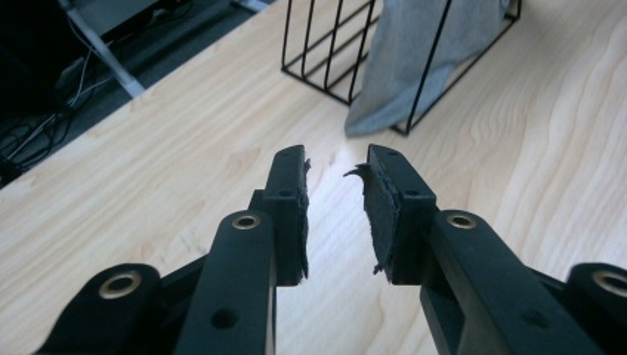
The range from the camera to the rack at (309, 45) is 36.7 centimeters.
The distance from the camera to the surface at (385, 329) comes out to 19.3 centimeters.
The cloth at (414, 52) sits 25.6 centimeters from the camera.
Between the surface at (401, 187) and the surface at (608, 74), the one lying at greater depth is the surface at (608, 74).
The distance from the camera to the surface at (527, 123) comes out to 25.6 centimeters.
